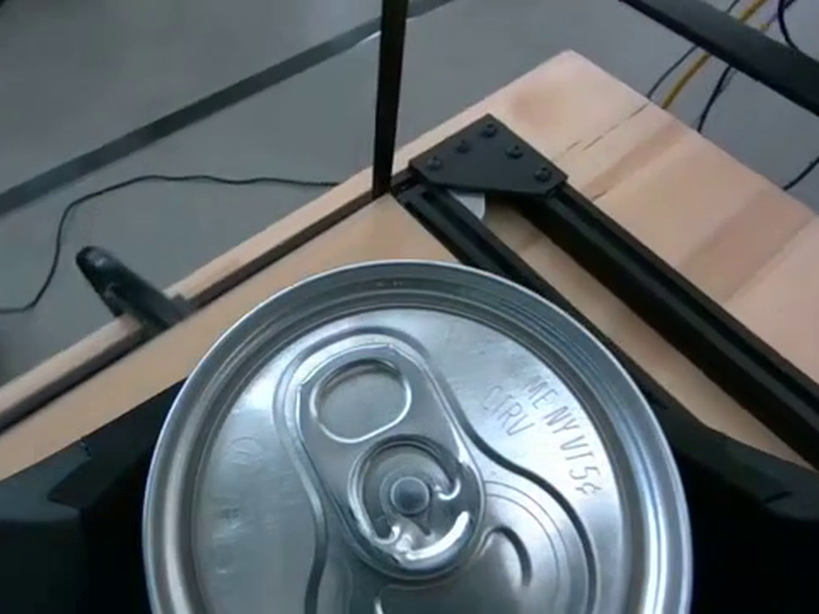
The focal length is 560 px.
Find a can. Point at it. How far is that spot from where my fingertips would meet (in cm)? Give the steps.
Where the fingertips would meet: pixel (399, 400), depth: about 10.9 cm
Can: pixel (413, 463), depth: about 7.4 cm
Ahead = object depth - fingertip depth = 7.4 - 10.9 = -3.5 cm
Right of the fingertips: about -0.1 cm
Down from the fingertips: about 0.3 cm
Total distance = sqrt(ahead^2 + right^2 + down^2) = sqrt((-3.5)^2 + (-0.1)^2 + 0.3^2) = 3.5 cm
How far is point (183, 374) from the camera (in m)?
0.227
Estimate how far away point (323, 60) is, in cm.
170.9
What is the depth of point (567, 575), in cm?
6.9
